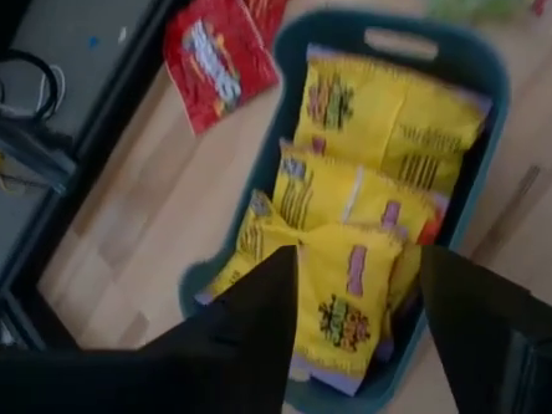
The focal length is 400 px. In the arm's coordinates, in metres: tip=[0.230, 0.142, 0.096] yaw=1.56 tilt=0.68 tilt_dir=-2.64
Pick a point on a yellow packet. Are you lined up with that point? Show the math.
Yellow packet: at (348, 253)
Spot straight below the gripper: (388, 270)
Error right in the image ≈ -0.015 m
Error up in the image ≈ 0.007 m
Image right, in the arm's axes = (cos(yaw), sin(yaw)) = (cos(1.56), sin(1.56)) = (0.011, 1.000)
Image up, in the arm's axes = (-sin(yaw), cos(yaw)) = (-1.000, 0.011)
Move = error right × image right + error up × image up = -0.015 × (0.011, 1.000) + 0.007 × (-1.000, 0.011) = (-0.007, -0.015) m
Target = tip + move = (0.230, 0.142) + (-0.007, -0.015) = (0.223, 0.127) m
Distance to move = √((-0.007)² + (-0.015)²) = 0.017 m
Lined up (within 0.02 m)? 0.017 < 0.02, so yes
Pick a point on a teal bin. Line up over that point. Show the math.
Teal bin: at (468, 65)
Spot straight below the gripper: (388, 270)
Error right in the image ≈ 0.034 m
Error up in the image ≈ 0.075 m
Image right, in the arm's axes = (cos(yaw), sin(yaw)) = (cos(1.56), sin(1.56)) = (0.011, 1.000)
Image up, in the arm's axes = (-sin(yaw), cos(yaw)) = (-1.000, 0.011)
Move = error right × image right + error up × image up = 0.034 × (0.011, 1.000) + 0.075 × (-1.000, 0.011) = (-0.075, 0.035) m
Target = tip + move = (0.230, 0.142) + (-0.075, 0.035) = (0.155, 0.177) m
Distance to move = √((-0.075)² + 0.035²) = 0.083 m
Lined up before the move (within 0.02 m)? 0.083 ≥ 0.02, so no
